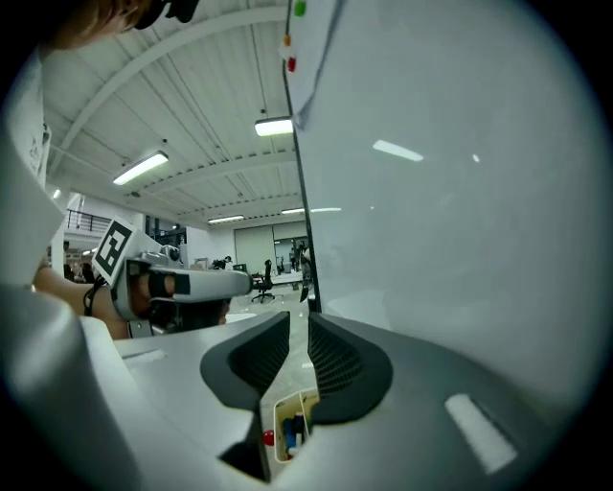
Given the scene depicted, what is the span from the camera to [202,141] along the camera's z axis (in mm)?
1517

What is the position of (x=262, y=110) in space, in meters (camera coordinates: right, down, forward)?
(-0.488, -1.553, 1.312)

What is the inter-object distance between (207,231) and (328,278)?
192.43 inches

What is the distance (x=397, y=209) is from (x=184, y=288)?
0.170 meters

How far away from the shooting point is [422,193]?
42 mm

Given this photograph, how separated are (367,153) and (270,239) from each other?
417.5 centimetres

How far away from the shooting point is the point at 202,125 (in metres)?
1.260

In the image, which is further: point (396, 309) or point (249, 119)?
point (249, 119)

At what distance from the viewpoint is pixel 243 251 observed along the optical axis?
4036 millimetres

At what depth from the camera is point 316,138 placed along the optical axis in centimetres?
13.7

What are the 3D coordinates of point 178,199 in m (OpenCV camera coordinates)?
(-3.027, -1.037, 2.756)

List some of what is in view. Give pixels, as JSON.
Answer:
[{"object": "tray", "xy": [276, 408]}]

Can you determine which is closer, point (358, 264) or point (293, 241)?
point (358, 264)

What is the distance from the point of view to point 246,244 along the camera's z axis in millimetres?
4051

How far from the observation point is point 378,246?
0.073m

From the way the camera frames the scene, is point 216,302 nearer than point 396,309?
No

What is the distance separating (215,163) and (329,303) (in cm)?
284.2

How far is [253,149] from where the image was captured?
1977 millimetres
